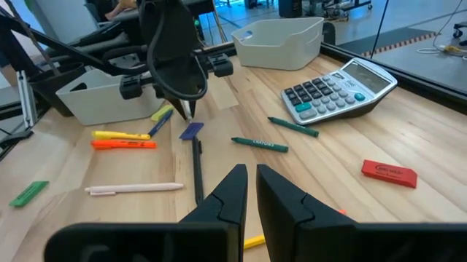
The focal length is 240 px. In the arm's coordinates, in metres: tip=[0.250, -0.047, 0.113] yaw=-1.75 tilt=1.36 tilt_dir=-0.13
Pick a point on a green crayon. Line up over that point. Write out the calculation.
Green crayon: pixel (255, 143)
Spot straight below the gripper: below the image
Gap right in the image: about -0.002 m
Gap up in the image: about 0.193 m
Image right, in the arm's axes = (cos(yaw), sin(yaw)) = (cos(-1.75), sin(-1.75)) = (-0.178, -0.984)
Image up, in the arm's axes = (-sin(yaw), cos(yaw)) = (0.984, -0.178)
Move = gap right * image right + gap up * image up = -0.002 * (-0.178, -0.984) + 0.193 * (0.984, -0.178) = (0.190, -0.032) m
New position = tip + move = (0.250, -0.047) + (0.190, -0.032) = (0.440, -0.079) m
Distance to move = sqrt(0.190^2 + (-0.032)^2) = 0.193 m
Already lined up (within 0.02 m)? 0.193 >= 0.02, so no
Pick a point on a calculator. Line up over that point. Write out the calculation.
Calculator: pixel (341, 94)
Spot straight below the gripper: below the image
Gap right in the image: about 0.138 m
Gap up in the image: about 0.255 m
Image right, in the arm's axes = (cos(yaw), sin(yaw)) = (cos(-1.75), sin(-1.75)) = (-0.178, -0.984)
Image up, in the arm's axes = (-sin(yaw), cos(yaw)) = (0.984, -0.178)
Move = gap right * image right + gap up * image up = 0.138 * (-0.178, -0.984) + 0.255 * (0.984, -0.178) = (0.226, -0.181) m
New position = tip + move = (0.250, -0.047) + (0.226, -0.181) = (0.476, -0.228) m
Distance to move = sqrt(0.226^2 + (-0.181)^2) = 0.290 m
Already lined up (within 0.02 m)? 0.290 >= 0.02, so no
